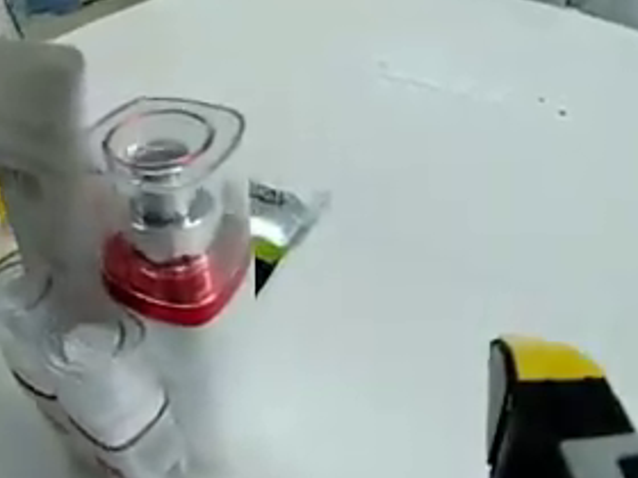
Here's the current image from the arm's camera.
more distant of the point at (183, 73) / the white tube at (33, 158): The point at (183, 73)
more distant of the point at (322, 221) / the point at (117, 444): The point at (322, 221)
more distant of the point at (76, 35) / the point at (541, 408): The point at (76, 35)
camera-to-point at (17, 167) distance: 12.2cm
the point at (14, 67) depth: 10.2cm
